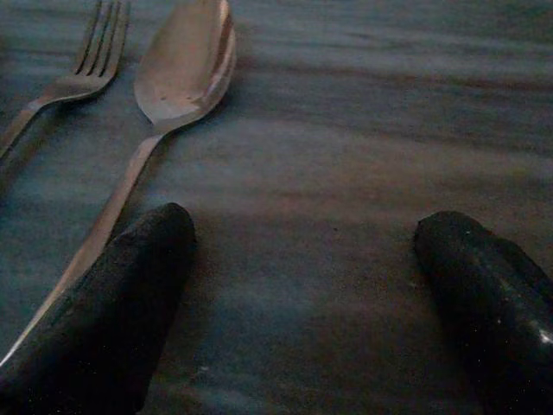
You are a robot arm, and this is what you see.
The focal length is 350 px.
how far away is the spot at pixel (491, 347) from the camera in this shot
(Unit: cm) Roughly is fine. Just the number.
6

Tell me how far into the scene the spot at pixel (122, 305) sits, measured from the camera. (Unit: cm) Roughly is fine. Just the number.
6

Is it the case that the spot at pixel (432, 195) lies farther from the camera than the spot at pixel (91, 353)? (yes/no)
yes

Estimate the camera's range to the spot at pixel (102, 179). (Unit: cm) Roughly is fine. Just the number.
12

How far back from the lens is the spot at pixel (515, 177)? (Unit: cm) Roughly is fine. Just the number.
11

